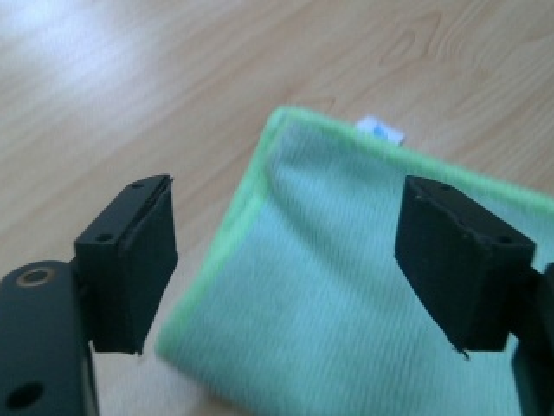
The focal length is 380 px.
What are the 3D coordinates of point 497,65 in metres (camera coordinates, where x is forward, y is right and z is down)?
(0.210, 0.121, -0.079)

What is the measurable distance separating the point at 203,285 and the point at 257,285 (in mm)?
21

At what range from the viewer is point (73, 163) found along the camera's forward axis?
0.575ft

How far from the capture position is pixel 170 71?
0.204 meters

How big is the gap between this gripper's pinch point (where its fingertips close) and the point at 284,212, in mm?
53

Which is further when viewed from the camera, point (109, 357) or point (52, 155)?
point (52, 155)

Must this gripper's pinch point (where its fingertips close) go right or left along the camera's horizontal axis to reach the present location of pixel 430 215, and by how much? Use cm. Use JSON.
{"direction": "right", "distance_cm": 3.2}

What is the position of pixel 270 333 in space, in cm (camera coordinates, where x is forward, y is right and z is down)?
(14.1, -0.2, 4.7)

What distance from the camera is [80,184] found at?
170 mm

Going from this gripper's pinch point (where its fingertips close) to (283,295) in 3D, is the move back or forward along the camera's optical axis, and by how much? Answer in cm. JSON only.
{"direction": "forward", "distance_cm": 3.6}

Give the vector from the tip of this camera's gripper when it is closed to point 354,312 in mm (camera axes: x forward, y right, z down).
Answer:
(33, 24, 38)

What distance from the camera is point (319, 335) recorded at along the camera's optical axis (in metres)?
0.141

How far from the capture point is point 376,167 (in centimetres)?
17.7

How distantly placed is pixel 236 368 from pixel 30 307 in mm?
88

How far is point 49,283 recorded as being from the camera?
68 mm

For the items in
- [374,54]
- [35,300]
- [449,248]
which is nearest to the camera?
[35,300]

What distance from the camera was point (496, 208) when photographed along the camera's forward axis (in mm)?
168

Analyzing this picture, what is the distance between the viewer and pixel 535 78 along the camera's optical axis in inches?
8.10

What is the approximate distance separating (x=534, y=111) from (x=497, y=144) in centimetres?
3.2

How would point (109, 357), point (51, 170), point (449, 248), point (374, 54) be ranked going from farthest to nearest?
point (374, 54), point (51, 170), point (109, 357), point (449, 248)

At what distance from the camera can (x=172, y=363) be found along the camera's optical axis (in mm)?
135

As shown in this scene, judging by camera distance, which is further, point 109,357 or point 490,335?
point 109,357

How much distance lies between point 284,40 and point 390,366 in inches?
6.98

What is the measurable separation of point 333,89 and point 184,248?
114 millimetres

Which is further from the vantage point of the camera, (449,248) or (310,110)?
(310,110)

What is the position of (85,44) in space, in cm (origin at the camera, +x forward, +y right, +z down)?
(21.5, -11.2, -9.6)
